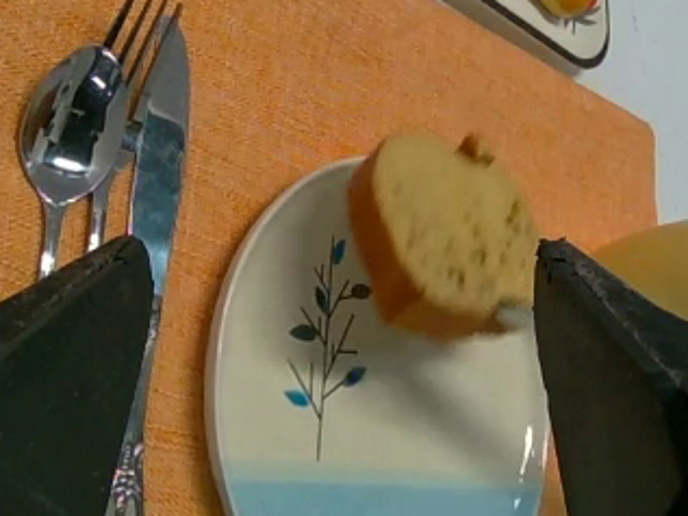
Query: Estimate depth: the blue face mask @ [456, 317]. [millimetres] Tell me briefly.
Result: I don't see any blue face mask in this image.
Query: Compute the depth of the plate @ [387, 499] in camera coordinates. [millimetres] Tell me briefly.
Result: The distance between the lens and the plate @ [387, 499] is 371 mm.
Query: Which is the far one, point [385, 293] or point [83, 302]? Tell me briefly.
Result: When point [385, 293] and point [83, 302] are compared by camera distance, the farther is point [385, 293].
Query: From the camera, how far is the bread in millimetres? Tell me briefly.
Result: From the lens, the bread is about 335 mm away.
